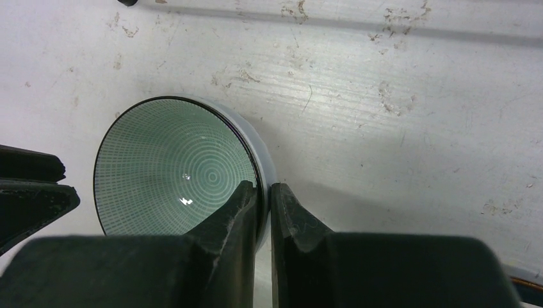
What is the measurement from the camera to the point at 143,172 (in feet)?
0.602

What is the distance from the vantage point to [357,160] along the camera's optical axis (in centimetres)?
18.8

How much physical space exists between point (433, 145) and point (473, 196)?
38 millimetres

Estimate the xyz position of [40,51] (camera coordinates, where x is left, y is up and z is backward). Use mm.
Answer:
(245, 110, -294)

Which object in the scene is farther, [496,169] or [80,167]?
[80,167]

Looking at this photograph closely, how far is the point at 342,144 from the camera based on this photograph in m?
0.191

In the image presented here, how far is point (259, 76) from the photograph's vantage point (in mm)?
210

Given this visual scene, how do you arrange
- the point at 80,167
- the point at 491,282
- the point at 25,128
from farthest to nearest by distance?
1. the point at 25,128
2. the point at 80,167
3. the point at 491,282

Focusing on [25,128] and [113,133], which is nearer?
[113,133]

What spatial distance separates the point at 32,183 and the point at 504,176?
0.245 metres

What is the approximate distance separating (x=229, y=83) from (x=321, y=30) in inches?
3.10

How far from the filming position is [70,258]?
0.104 ft

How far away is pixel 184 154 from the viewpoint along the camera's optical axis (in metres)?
0.190

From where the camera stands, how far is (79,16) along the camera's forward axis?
271 mm

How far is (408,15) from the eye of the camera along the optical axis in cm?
17.3

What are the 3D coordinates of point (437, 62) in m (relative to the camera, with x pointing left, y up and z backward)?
(-0.103, 0.056, -0.169)

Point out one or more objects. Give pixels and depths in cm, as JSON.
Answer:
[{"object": "mint-green bowl", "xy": [173, 167], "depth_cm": 19.2}]

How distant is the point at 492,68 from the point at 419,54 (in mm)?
40
